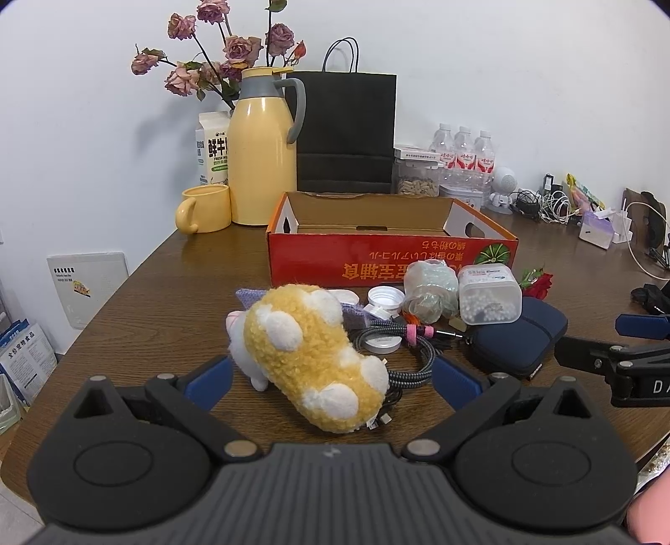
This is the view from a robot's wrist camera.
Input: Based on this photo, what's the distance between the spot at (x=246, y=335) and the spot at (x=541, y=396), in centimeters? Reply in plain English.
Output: Just about 14.8 cm.
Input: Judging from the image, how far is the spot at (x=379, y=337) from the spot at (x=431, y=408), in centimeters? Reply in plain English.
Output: Straight line: 8.5 cm.
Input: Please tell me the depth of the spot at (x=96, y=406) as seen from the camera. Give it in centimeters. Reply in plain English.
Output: I'd estimate 7.1 cm.
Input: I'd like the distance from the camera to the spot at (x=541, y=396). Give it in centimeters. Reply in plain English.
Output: 7.6 cm, roughly.
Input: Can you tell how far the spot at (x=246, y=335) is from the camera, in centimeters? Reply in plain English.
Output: Roughly 17.2 cm.
